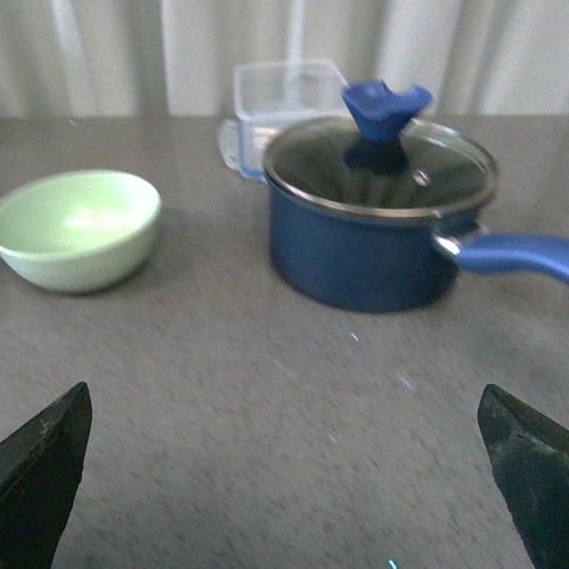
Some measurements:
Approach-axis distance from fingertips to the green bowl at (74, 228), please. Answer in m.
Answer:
About 0.360 metres, forward only.
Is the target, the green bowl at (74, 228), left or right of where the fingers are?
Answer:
Going by the photo, left.
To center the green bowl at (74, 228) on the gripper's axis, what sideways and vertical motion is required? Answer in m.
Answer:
It's 0.171 metres to the left and 0.112 metres down.
